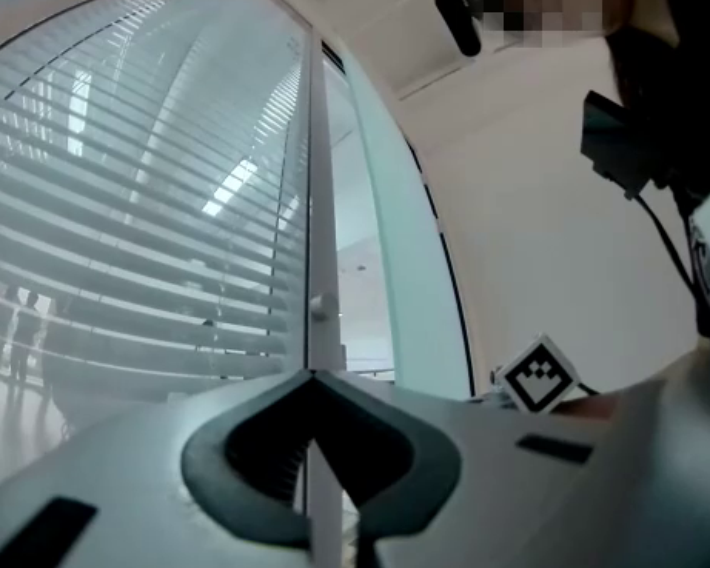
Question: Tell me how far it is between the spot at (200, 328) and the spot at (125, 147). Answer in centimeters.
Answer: Roughly 18.3 centimeters.

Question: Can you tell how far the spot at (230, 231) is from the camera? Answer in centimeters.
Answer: Maybe 20.6 centimeters.

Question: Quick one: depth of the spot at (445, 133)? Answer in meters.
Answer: Its depth is about 1.616 meters.

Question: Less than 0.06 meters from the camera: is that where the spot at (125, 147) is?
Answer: no

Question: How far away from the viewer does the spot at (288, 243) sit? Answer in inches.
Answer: Roughly 10.3 inches.

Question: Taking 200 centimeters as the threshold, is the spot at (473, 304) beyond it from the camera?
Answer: no

